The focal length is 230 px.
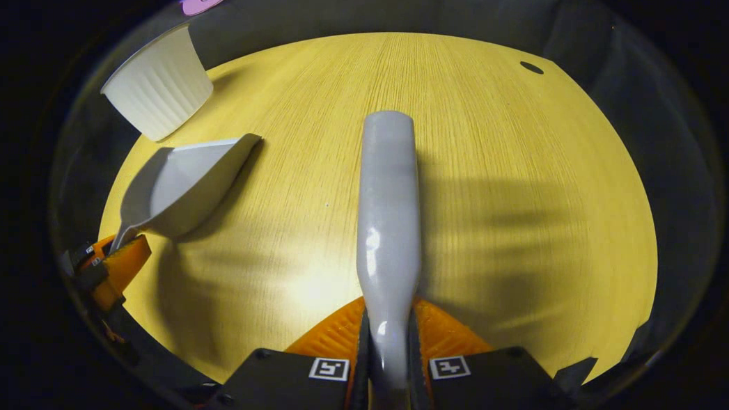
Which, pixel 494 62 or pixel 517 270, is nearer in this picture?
pixel 517 270

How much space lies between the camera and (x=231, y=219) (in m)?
0.206

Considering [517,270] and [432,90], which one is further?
[432,90]

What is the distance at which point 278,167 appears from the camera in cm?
22.3

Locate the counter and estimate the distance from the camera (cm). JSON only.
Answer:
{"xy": [533, 183], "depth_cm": 18.8}

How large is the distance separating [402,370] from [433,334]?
1.13 inches

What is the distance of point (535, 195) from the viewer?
18.2 cm

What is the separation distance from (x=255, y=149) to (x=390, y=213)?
205 millimetres

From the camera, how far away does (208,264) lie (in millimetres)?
191

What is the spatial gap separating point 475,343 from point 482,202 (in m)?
0.144

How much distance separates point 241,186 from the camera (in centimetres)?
22.0

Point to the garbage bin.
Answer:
(159,89)

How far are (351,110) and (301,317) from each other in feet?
0.819

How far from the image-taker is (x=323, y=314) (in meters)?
0.161

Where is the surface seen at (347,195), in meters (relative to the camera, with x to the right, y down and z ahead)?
(-0.015, -0.010, 0.201)

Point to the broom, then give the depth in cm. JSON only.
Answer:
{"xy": [387, 232], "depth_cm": 11.1}

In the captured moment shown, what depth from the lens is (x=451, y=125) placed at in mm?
228

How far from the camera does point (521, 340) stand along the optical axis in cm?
12.9

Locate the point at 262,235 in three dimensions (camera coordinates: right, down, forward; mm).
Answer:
(-95, 30, 195)

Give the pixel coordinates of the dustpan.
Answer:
(185, 186)
